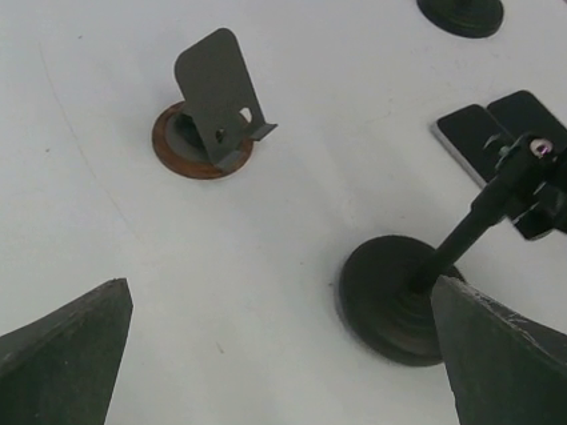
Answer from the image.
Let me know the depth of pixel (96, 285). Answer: Around 39.9 cm.
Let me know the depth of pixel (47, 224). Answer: Around 42.0 cm.
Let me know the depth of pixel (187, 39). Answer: Around 56.1 cm.
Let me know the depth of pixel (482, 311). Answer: Around 11.2 cm.
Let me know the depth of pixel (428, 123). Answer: Around 54.8 cm.
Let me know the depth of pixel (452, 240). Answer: Around 35.8 cm.
